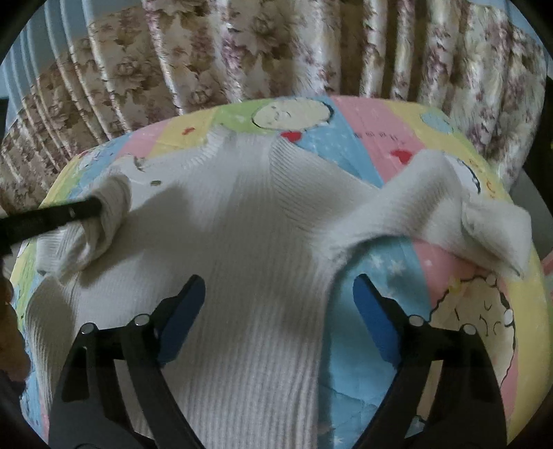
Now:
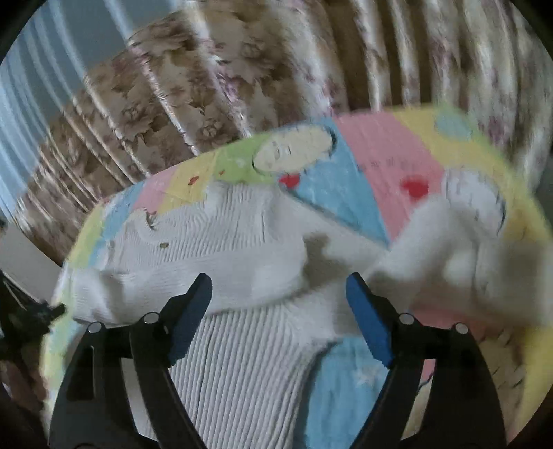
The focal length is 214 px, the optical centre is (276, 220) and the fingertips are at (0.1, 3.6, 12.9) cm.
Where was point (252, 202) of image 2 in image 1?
[258, 146]
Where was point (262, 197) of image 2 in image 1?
[268, 142]
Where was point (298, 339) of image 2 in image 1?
[317, 256]
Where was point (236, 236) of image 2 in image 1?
[242, 172]
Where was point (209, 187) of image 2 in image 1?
[213, 132]
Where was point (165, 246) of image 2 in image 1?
[157, 183]
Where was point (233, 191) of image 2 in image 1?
[236, 137]
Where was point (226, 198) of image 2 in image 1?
[229, 143]
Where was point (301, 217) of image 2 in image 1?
[308, 160]
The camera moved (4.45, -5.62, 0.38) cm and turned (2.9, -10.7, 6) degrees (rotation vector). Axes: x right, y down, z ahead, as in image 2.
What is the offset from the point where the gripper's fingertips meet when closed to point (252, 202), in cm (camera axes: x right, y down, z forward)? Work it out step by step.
Match in image 1: (258, 146)
Lens distortion: too large to triangulate
Depth by eye ≈ 25.2 cm
Right of the camera = (x - centre x) * depth / focal length = (252 - 276) * 25.2 / 214 = -2.8 cm
Down from the camera = (y - centre y) * depth / focal length = (202 - 220) * 25.2 / 214 = -2.1 cm
From the fingertips = (right, down, depth) - fingertips = (-2.8, -2.1, 25.2) - (0.1, 3.6, 12.9) = (-2.9, -5.7, 12.3) cm
Between the fingers? no
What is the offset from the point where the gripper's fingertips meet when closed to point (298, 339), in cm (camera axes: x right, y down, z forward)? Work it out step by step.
Match in image 1: (317, 256)
Lens distortion: too large to triangulate
Depth by eye ≈ 13.6 cm
Right of the camera ≈ 1.5 cm
Down from the camera ≈ 8.5 cm
From the fingertips = (right, down, depth) - fingertips = (1.5, 8.5, 13.6) - (0.1, 3.6, 12.9) = (1.4, 4.9, 0.7) cm
Between the fingers? no
